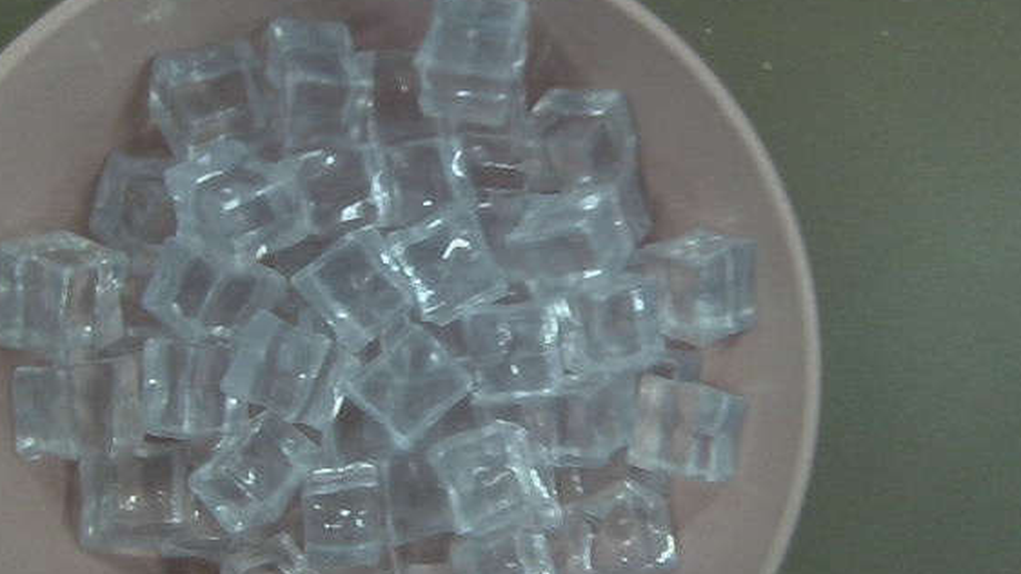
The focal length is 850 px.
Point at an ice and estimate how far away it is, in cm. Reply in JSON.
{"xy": [57, 282], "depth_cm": 19.5}
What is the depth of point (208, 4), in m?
0.190
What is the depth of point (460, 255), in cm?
21.5
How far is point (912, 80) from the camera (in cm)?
31.5
